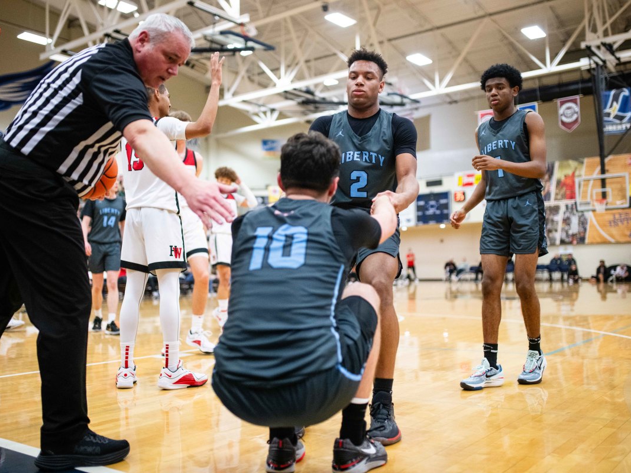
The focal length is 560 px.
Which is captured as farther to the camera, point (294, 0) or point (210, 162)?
point (210, 162)

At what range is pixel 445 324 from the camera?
24.0 ft

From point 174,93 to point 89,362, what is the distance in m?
18.3

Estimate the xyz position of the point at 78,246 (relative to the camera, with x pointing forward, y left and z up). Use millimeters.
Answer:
(2279, 980, -40)

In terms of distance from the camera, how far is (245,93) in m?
21.3

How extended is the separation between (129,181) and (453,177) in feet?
67.0

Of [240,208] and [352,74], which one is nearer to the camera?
[352,74]

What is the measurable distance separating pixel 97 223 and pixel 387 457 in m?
5.93

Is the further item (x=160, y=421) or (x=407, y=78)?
(x=407, y=78)

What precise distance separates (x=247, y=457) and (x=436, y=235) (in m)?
23.3

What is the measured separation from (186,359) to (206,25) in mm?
15186

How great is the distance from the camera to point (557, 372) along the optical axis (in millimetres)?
3965

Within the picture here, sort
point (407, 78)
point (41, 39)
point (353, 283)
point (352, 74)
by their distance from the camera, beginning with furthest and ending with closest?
1. point (407, 78)
2. point (41, 39)
3. point (352, 74)
4. point (353, 283)

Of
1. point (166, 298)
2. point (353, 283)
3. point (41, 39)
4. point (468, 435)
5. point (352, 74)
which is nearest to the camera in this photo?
point (353, 283)

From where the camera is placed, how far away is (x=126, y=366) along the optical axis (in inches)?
146

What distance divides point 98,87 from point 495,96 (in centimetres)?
287

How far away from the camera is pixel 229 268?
7.15 meters

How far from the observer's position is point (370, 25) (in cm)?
1510

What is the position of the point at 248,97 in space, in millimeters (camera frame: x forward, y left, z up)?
(18684, 2254, 4675)

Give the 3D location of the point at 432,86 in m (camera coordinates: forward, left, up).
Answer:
(18.22, -3.81, 4.90)

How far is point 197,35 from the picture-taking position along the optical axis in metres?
13.9

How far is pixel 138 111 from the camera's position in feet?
6.30

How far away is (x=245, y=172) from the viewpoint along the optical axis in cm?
2553
